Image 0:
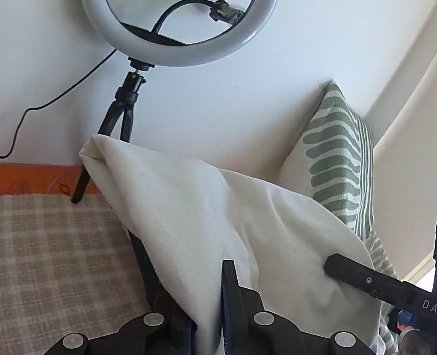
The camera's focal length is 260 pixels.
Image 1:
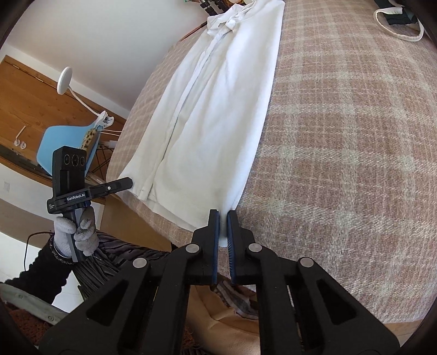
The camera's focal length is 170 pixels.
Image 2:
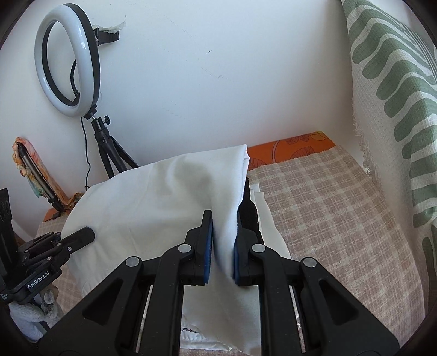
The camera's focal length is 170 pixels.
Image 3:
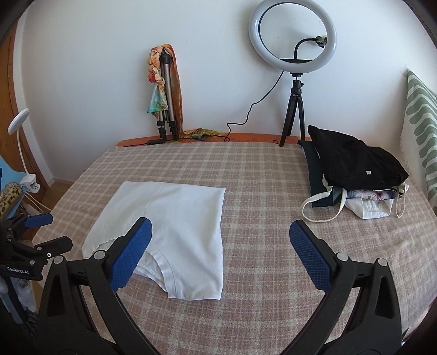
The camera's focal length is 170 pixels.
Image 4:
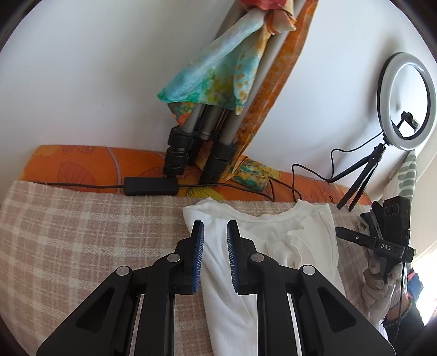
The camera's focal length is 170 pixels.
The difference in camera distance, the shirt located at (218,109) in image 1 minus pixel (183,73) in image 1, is -10.7 cm.
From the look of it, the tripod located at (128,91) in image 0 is 33.2 cm from the camera.
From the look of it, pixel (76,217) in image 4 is 13.7 cm from the camera.
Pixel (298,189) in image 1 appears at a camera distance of 10.1 cm.
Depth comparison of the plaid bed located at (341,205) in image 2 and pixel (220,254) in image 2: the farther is the plaid bed located at (341,205) in image 2.
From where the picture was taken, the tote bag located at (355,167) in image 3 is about 25.7 cm away.
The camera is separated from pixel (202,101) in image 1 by 18.4 cm.
